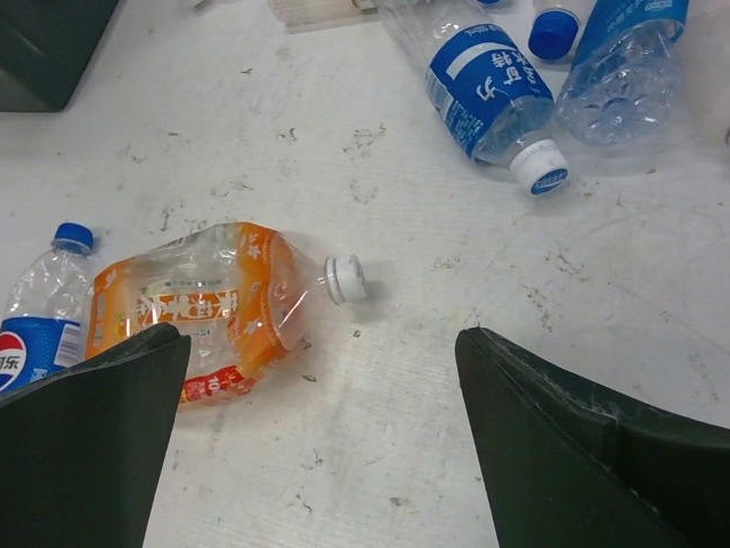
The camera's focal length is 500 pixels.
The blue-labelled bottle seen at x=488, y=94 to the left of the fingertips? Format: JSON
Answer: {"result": false}
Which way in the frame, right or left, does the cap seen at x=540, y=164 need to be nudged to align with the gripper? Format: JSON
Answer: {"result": "left"}
